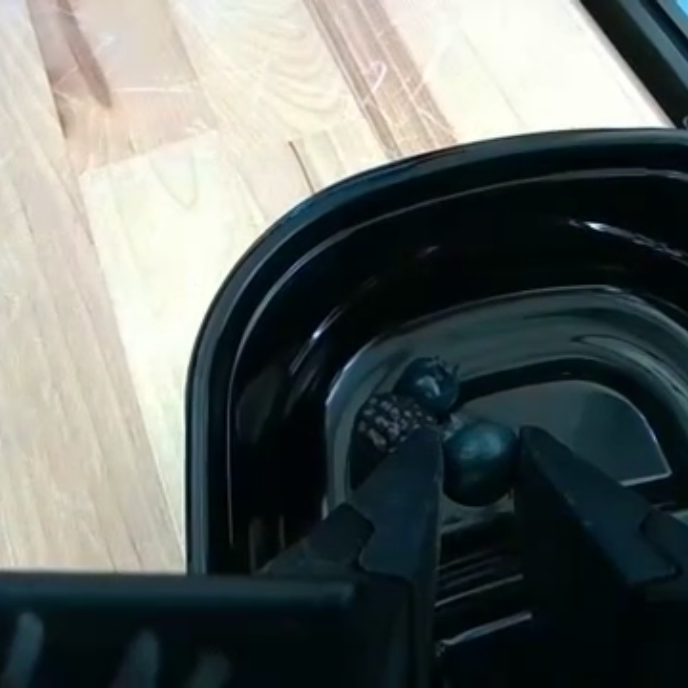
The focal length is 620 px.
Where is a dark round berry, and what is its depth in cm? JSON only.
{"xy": [480, 459], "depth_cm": 9.8}
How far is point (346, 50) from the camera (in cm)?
21.3
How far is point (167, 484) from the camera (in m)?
0.160
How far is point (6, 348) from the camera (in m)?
0.173
